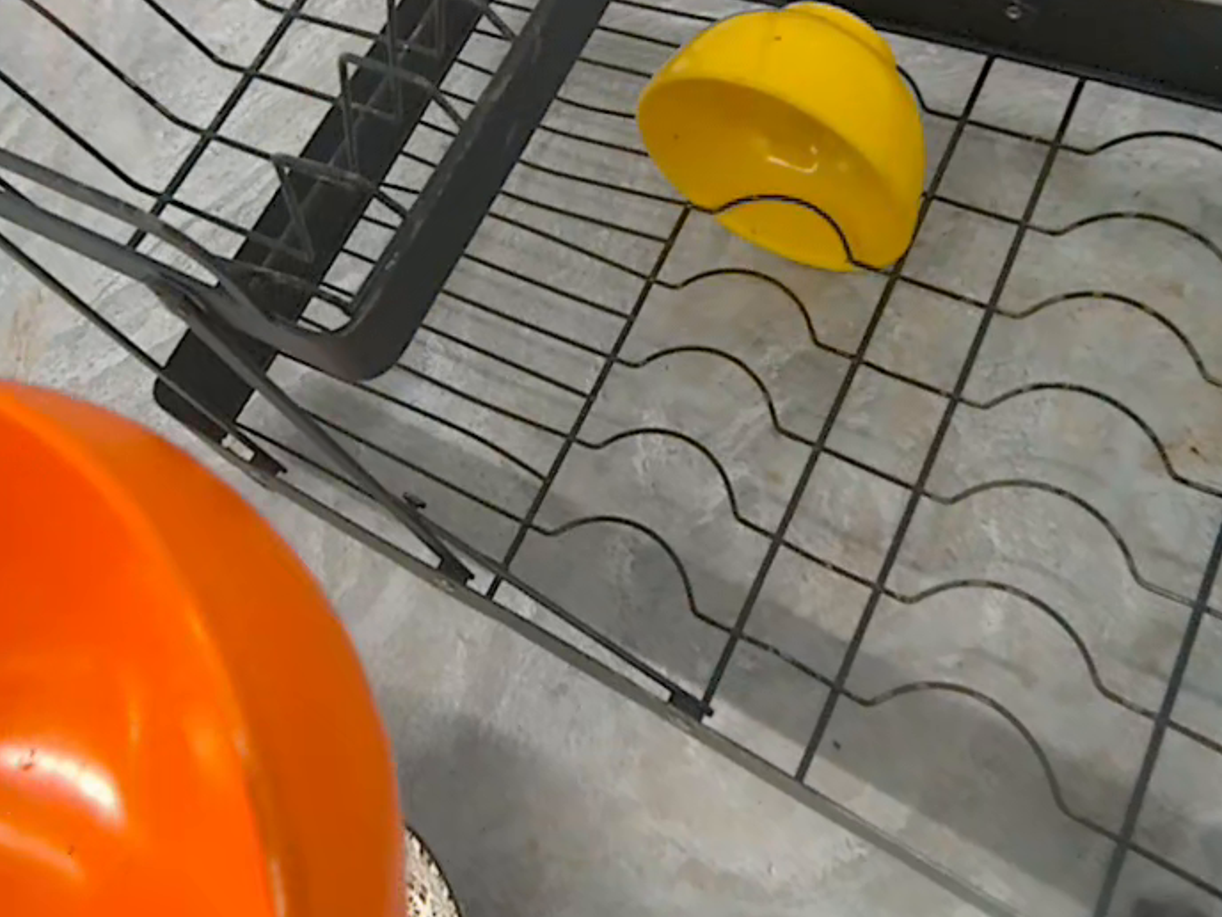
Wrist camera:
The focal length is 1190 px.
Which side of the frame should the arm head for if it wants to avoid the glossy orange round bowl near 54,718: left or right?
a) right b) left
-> a
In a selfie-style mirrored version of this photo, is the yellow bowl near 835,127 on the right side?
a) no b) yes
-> a
